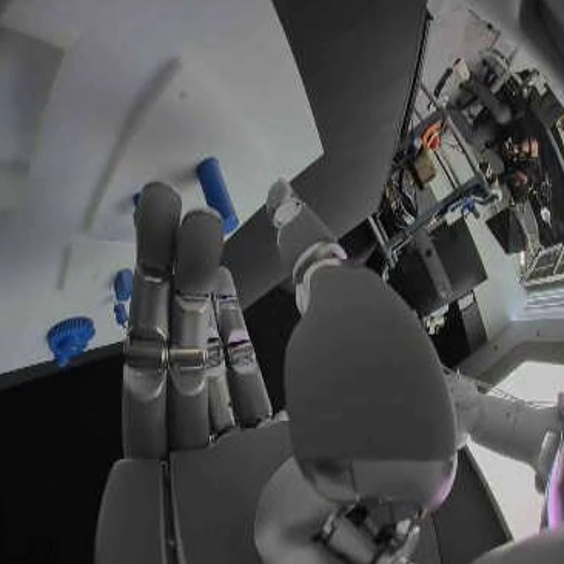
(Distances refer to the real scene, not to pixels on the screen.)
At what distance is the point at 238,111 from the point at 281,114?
0.118 ft

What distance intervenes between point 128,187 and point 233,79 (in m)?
0.081

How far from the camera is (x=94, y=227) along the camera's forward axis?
0.346 ft

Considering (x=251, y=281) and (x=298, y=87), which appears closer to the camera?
(x=298, y=87)

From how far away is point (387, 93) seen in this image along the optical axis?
16.7 cm

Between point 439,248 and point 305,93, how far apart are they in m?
1.171

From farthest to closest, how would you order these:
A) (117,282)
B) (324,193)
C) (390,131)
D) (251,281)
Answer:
(251,281)
(324,193)
(390,131)
(117,282)

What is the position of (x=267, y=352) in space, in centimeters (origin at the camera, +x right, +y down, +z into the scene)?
(-11.9, 46.5, 167.0)

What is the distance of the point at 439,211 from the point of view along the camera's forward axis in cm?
89.2

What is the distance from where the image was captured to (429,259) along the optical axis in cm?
97.3

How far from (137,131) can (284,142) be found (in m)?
0.114

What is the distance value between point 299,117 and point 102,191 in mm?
144

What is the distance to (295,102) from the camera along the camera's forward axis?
0.428 feet

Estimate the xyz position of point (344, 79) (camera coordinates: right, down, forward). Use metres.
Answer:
(0.051, -0.132, 0.136)

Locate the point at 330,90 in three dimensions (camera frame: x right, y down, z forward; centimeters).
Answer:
(4.0, -12.5, 14.1)

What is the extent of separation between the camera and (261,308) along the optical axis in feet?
6.072

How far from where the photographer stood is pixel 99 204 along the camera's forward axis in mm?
96

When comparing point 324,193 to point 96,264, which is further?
point 324,193

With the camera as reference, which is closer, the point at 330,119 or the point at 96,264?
the point at 96,264

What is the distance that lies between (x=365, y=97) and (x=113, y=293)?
0.991 ft

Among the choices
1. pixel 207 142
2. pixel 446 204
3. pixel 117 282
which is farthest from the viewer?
pixel 446 204

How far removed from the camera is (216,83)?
91 millimetres

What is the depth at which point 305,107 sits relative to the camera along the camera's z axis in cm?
13.8
